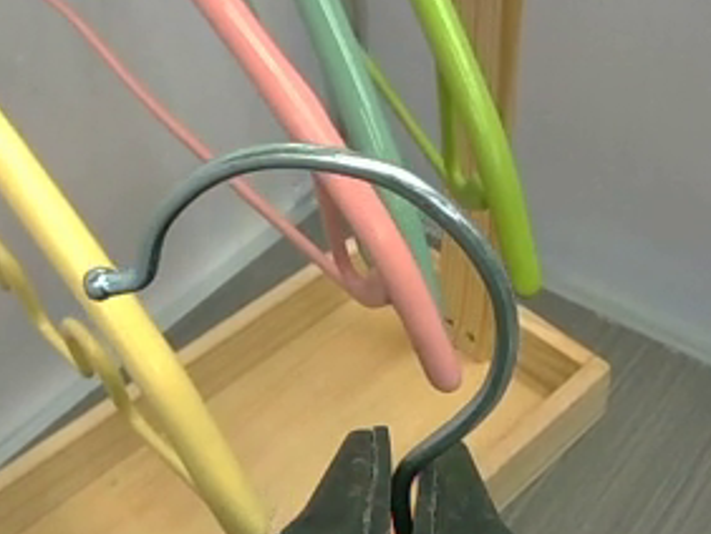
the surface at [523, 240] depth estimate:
30 cm
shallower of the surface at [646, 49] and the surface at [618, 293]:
the surface at [646, 49]
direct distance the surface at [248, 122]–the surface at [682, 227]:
36 cm
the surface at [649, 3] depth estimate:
68 cm
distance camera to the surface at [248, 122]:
84 cm
